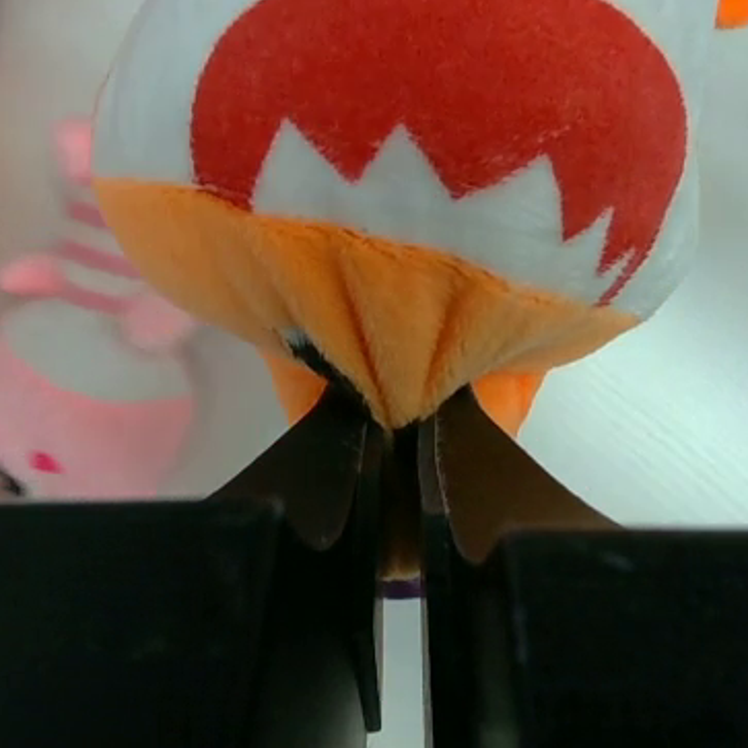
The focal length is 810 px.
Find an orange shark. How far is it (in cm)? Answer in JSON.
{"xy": [394, 137], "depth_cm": 9.1}
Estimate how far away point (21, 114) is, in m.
0.456
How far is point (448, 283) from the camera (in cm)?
9.6
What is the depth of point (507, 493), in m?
0.080
